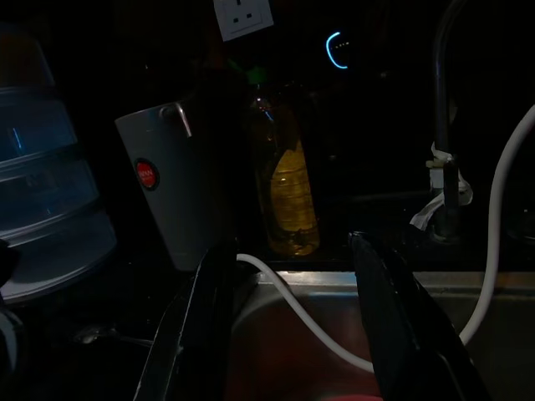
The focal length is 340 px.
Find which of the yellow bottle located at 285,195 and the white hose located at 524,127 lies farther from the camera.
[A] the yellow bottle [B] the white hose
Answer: A
